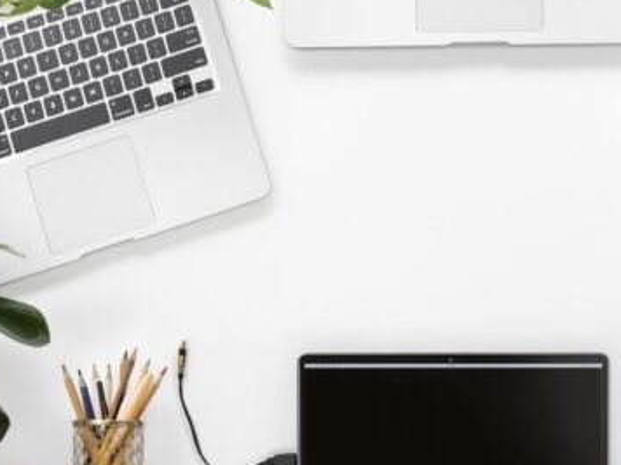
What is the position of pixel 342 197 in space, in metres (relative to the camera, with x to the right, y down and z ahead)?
(0.04, -0.04, 1.09)

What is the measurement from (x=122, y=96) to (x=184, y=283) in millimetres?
217

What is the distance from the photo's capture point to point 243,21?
3.59 ft

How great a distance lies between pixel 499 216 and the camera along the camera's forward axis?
1.07 metres

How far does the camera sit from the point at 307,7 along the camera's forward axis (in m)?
1.06

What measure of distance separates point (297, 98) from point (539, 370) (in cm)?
41

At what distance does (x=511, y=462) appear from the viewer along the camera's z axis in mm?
1026

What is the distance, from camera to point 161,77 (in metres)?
1.06

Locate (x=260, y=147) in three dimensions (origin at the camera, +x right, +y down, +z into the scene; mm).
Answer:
(-55, -96, 1091)

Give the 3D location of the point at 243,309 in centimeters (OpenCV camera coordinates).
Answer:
(-8, 9, 110)

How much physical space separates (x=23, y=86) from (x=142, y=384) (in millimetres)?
351

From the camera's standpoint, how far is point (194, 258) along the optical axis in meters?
1.10

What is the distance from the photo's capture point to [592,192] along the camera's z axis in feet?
3.47

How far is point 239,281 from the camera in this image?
1101 mm

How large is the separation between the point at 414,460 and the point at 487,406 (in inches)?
3.9

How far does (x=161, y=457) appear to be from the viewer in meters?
1.11

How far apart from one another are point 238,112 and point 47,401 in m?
0.40

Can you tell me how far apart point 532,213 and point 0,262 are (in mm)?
591
